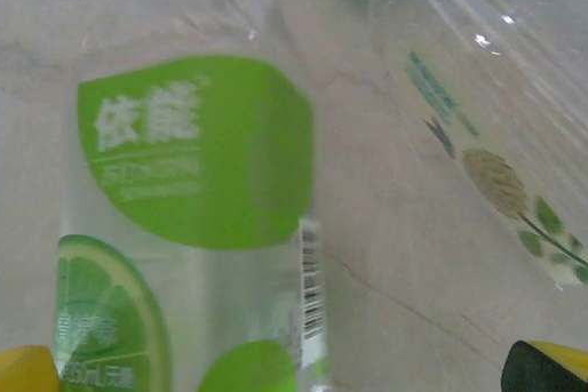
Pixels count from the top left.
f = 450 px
What's the z-distance of the green label at 196,143 from the camera? Measure in mm. No need to be exact.

91 mm

what sideways move puts the gripper in line with the green label at 196,143? Measure in mm. No need to be exact.

Left by 17 mm

For the tool to point directly at the green label at 196,143, does it move up or down in the camera picture?

Up

